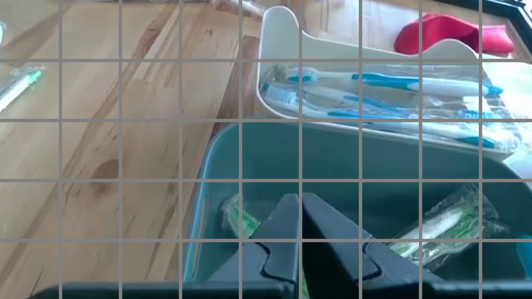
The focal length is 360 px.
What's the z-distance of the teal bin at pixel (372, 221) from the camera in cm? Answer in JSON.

{"estimate_cm": 26.7}

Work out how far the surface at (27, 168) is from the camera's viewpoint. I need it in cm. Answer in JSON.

{"estimate_cm": 25.6}

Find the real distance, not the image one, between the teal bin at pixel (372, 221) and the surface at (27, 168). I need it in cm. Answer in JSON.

{"estimate_cm": 25.6}

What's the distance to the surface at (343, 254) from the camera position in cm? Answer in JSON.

{"estimate_cm": 6.7}

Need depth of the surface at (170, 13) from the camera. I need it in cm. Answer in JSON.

{"estimate_cm": 40.9}

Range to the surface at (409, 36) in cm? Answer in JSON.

{"estimate_cm": 44.9}

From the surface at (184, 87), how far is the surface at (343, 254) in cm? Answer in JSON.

{"estimate_cm": 29.6}

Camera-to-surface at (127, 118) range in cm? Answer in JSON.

{"estimate_cm": 30.1}

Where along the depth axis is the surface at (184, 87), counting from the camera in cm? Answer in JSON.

{"estimate_cm": 33.7}

